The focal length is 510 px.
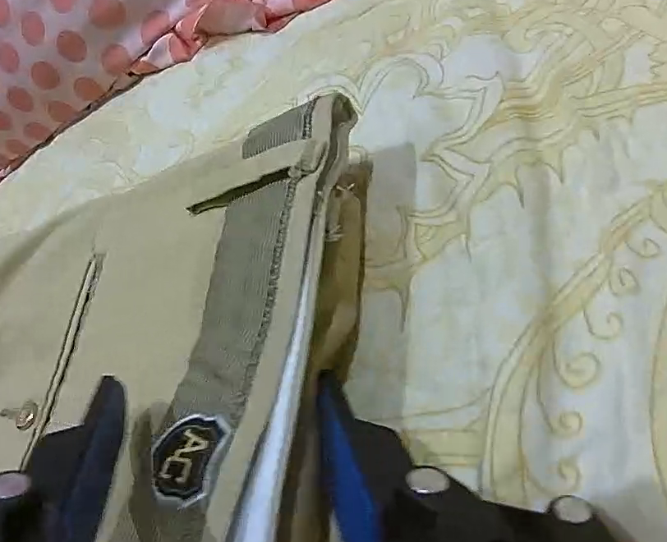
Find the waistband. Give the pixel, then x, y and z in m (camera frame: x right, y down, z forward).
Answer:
(242,300), at (-0.020, 0.007, 0.112)

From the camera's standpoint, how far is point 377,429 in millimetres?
93

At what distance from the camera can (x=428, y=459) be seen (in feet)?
0.315

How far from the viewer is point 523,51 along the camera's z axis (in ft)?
0.450

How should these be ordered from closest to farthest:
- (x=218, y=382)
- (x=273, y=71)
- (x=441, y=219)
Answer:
(x=218, y=382) < (x=441, y=219) < (x=273, y=71)

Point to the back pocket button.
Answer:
(26, 415)

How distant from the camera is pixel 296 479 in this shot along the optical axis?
0.092 metres

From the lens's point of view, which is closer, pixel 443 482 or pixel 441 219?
pixel 443 482

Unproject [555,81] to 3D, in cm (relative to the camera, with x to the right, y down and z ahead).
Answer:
(6.5, -5.1, 12.5)

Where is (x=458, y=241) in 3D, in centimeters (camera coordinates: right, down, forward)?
(3.0, -0.7, 11.8)

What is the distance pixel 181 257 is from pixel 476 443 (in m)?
0.090

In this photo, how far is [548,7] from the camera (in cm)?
14.1

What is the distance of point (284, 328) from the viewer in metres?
0.101

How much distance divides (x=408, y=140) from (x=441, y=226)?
35mm

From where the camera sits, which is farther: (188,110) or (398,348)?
(188,110)

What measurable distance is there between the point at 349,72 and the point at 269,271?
0.104m

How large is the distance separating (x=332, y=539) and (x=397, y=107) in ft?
0.408

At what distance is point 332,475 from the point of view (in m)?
0.093

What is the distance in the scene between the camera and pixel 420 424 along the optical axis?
3.99 inches

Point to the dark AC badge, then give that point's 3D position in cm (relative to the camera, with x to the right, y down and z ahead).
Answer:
(189, 457), at (-2.8, 3.8, 9.4)
